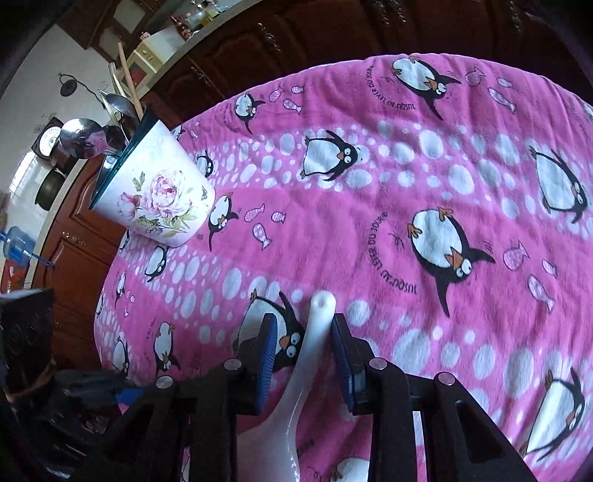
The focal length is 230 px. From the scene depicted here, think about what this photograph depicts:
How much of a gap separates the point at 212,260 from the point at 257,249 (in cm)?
4.9

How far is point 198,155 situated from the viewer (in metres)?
0.290

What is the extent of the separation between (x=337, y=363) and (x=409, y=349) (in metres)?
0.037

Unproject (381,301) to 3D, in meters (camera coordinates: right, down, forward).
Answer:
(0.043, 0.020, 0.113)

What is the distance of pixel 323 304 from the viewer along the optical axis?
0.392 feet

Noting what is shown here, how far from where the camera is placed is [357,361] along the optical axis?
0.262 feet

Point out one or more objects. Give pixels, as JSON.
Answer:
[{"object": "cabinets", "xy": [333, 33]}]

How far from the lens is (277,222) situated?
17.2 cm

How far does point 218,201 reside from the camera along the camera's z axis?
22.5 centimetres

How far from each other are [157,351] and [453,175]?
28.2cm

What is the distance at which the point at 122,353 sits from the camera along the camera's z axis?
8.20 inches

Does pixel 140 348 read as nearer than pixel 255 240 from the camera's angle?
No

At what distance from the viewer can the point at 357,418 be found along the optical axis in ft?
0.299

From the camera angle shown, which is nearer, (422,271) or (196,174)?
(422,271)

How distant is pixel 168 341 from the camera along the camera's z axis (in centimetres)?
17.5

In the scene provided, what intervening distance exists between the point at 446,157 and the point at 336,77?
12.0 centimetres

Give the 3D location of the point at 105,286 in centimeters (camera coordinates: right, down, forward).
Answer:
(-36.7, 4.4, 31.9)

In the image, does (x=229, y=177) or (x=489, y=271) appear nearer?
(x=489, y=271)
